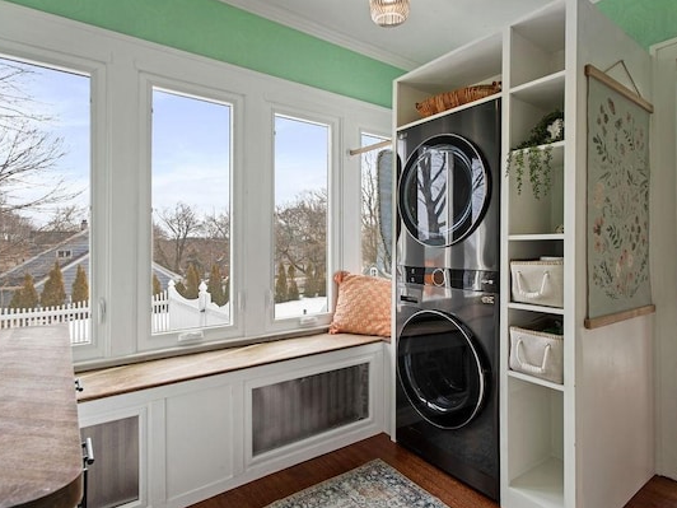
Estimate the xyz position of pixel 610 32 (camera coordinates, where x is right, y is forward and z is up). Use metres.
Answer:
(1.24, 1.83, 1.01)

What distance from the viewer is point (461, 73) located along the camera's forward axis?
2374 mm

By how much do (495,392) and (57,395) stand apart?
5.83ft

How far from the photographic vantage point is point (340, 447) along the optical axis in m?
2.52

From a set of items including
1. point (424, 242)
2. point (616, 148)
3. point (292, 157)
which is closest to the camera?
point (616, 148)

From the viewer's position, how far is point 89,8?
6.81ft

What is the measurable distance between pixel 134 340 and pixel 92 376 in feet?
0.90

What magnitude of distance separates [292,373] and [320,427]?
0.44m

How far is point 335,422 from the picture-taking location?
8.43 ft

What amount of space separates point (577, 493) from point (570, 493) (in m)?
0.03

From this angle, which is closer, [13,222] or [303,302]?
[13,222]

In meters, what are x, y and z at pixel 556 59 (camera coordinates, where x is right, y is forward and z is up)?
(1.15, 2.12, 1.02)

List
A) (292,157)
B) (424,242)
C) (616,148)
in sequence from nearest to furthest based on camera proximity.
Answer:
1. (616,148)
2. (424,242)
3. (292,157)

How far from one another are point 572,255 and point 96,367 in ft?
7.46

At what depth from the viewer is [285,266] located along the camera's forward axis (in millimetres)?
2762

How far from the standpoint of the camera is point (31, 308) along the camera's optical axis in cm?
200

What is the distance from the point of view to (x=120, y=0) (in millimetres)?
2150

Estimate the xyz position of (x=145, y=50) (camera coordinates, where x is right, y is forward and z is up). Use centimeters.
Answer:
(-103, 221, 109)

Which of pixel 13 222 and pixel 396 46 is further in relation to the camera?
pixel 396 46

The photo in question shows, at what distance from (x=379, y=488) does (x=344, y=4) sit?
9.18ft

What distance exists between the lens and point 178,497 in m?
1.96

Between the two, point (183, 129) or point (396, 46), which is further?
point (396, 46)

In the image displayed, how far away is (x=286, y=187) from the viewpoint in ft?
9.02
